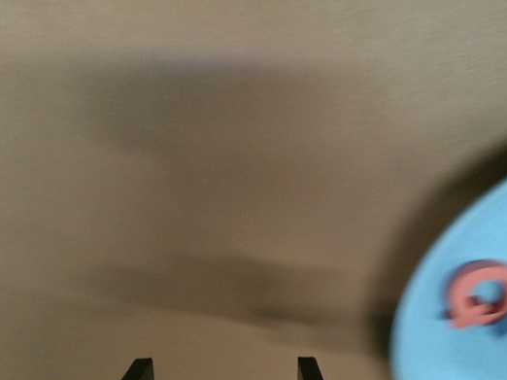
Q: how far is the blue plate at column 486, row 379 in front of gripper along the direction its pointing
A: Roughly 2.9 centimetres.
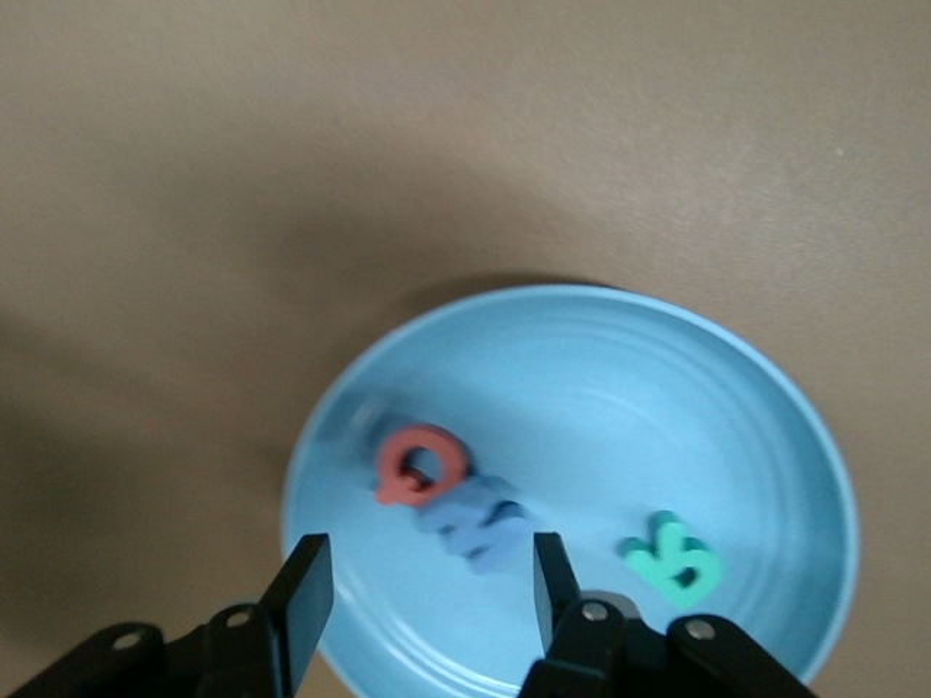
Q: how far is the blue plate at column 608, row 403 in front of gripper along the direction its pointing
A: Roughly 4.1 centimetres.
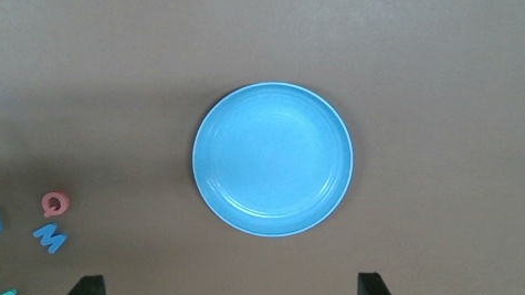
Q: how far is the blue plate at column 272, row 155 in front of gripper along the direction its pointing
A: Roughly 38.2 centimetres.
